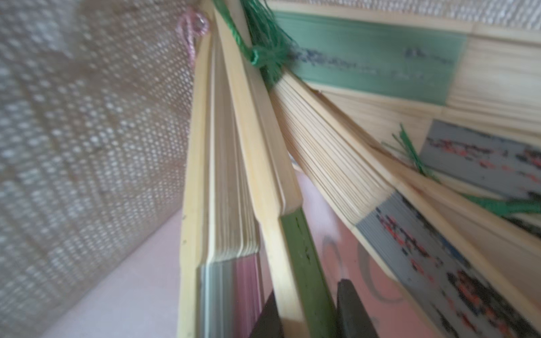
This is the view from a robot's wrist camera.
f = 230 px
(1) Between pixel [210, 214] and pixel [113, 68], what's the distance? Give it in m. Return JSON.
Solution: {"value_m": 0.064}
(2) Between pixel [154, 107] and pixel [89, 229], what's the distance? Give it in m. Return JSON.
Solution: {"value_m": 0.059}
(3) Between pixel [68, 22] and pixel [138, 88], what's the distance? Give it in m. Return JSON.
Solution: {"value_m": 0.029}
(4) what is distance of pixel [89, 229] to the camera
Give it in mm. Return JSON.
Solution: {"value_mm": 110}
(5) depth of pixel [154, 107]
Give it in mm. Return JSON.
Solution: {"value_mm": 108}
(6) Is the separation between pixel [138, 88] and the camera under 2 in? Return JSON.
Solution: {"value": false}
